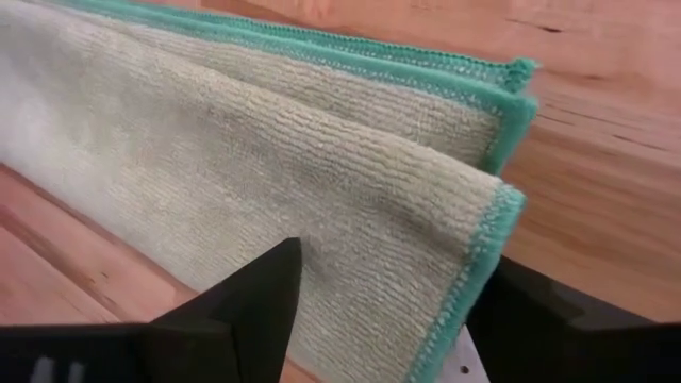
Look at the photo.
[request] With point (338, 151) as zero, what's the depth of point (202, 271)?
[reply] 44 millimetres
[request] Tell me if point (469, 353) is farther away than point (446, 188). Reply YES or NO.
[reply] YES
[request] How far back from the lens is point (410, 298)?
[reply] 91 millimetres
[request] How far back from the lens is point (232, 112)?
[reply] 109 millimetres
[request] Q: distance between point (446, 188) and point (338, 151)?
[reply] 30 millimetres
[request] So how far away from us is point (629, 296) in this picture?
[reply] 89 millimetres
